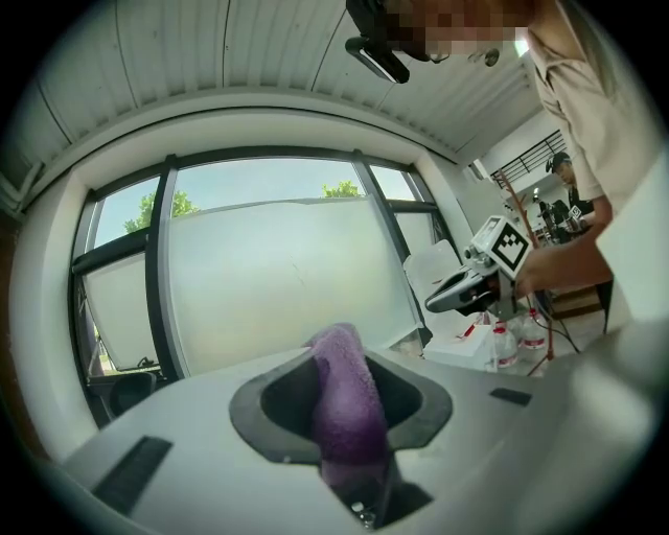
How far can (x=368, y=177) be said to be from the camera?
1389 mm

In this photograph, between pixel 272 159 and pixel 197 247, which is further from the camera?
pixel 272 159

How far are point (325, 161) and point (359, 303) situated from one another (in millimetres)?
1373

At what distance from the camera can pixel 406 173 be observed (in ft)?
6.276

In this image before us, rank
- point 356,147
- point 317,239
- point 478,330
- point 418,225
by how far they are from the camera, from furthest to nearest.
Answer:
point 418,225 > point 356,147 > point 317,239 > point 478,330

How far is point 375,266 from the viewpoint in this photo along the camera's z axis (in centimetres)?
122.2

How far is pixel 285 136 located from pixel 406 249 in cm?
142.7

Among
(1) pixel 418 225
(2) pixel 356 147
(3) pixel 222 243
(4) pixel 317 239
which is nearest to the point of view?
(3) pixel 222 243

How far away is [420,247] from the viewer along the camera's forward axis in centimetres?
158.2

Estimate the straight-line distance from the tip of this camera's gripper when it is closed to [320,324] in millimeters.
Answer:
902

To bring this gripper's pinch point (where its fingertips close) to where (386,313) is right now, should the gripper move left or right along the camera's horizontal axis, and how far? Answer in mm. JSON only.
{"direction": "right", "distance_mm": 372}

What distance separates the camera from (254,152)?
1.077m

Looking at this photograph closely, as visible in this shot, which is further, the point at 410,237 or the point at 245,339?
the point at 410,237

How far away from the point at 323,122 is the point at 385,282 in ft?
4.750

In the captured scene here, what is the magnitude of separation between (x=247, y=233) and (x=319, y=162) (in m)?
0.994

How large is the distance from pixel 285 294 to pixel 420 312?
1074 mm

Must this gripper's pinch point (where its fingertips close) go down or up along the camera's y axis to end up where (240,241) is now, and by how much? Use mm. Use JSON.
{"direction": "up", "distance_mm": 214}

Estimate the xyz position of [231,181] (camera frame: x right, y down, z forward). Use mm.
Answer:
(-804, -661, 992)

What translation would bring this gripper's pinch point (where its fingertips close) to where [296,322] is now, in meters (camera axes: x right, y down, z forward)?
(-0.248, 0.279, 0.793)

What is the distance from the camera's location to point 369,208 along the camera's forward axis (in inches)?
54.12

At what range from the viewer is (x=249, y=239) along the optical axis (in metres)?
0.926

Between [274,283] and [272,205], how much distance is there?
0.567 metres

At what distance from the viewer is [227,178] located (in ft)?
3.233

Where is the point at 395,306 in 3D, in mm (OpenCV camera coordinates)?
(474, 317, 1196)

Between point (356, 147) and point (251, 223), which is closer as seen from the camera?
point (251, 223)

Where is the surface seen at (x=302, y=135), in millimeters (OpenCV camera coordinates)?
(-295, -1158, 1129)

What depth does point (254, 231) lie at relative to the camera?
0.951 m
